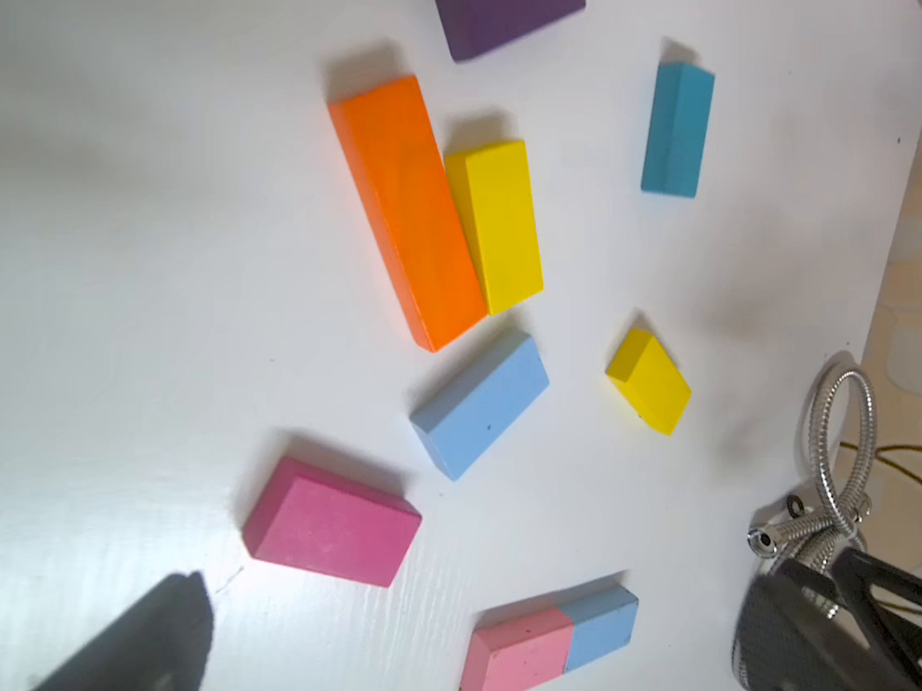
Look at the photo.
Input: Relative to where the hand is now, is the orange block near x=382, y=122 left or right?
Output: left
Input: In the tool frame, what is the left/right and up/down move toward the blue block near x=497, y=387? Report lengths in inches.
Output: 0.3 in to the right, 2.0 in down
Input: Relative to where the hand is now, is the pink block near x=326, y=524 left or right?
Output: left
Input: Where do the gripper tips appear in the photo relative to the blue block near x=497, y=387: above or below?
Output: below
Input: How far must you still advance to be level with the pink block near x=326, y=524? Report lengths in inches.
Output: 3.0 in
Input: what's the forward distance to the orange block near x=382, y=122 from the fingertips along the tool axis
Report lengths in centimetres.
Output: 12.1 cm
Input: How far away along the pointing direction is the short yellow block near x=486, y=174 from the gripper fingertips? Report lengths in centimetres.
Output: 14.1 cm
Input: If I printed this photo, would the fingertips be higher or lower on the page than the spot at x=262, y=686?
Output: higher
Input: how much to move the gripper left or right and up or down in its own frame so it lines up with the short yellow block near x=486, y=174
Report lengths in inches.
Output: 0.1 in to the right, 1.2 in up
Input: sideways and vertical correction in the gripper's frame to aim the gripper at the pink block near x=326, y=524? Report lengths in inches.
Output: 2.1 in to the left, 2.7 in down
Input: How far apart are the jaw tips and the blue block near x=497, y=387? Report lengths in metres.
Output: 0.137 m
